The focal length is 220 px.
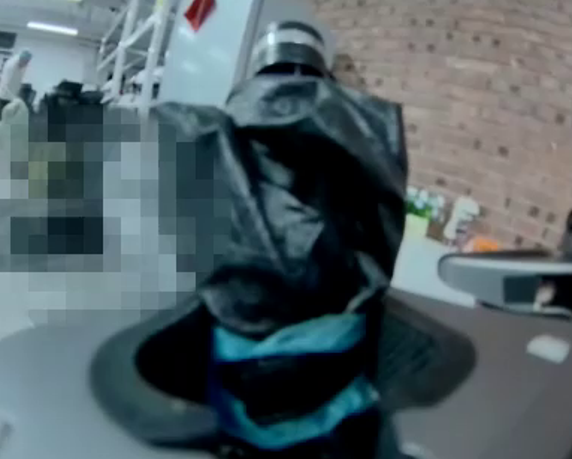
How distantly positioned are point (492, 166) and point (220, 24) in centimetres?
104.6

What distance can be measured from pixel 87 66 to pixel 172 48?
5.205 metres

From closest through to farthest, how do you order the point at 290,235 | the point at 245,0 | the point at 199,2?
the point at 290,235
the point at 245,0
the point at 199,2

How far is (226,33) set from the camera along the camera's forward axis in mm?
478

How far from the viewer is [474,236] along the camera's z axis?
697mm

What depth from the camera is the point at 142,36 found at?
2.818ft

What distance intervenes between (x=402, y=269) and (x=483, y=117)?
63.5 cm

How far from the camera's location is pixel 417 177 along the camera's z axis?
0.801 m

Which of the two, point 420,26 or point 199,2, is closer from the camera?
point 199,2

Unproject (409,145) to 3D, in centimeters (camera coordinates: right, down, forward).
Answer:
(49.8, -31.3, 78.4)

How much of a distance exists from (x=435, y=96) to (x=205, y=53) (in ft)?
2.814

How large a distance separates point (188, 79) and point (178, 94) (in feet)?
0.275

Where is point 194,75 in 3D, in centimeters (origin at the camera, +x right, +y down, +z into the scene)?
(-30.6, -49.3, 59.3)

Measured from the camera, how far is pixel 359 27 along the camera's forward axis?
0.742m

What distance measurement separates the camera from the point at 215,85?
1.788ft

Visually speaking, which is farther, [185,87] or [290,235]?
[185,87]

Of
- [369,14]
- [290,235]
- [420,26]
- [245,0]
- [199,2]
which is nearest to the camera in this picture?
[290,235]

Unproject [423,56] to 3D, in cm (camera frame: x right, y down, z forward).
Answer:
(56.2, -65.6, 63.9)

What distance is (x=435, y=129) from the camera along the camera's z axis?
0.709 meters

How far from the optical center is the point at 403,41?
658 millimetres

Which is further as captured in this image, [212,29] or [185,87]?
[185,87]

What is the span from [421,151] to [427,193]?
7.08 inches

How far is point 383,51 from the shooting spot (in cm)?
72.4
